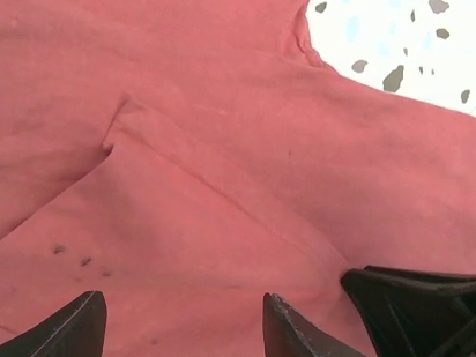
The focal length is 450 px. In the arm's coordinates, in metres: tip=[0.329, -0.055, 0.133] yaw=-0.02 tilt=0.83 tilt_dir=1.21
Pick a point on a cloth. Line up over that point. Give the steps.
Cloth: at (39, 147)
Spot straight below the gripper: (118, 254)
Offset right in the image ~ -0.042 m
Offset up in the image ~ 0.060 m
Image right, in the arm's axes = (cos(yaw), sin(yaw)) = (cos(-0.02), sin(-0.02)) = (1.000, -0.020)
Image up, in the arm's axes = (-sin(yaw), cos(yaw)) = (0.020, 1.000)
Move = offset right * image right + offset up * image up = -0.042 * (1.000, -0.020) + 0.060 * (0.020, 1.000) = (-0.041, 0.061) m
Target = tip + move = (0.329, -0.055) + (-0.041, 0.061) = (0.288, 0.006) m
Distance to move = sqrt((-0.041)**2 + 0.061**2) = 0.073 m
Lined up before the move (within 0.02 m)? 0.073 >= 0.02, so no
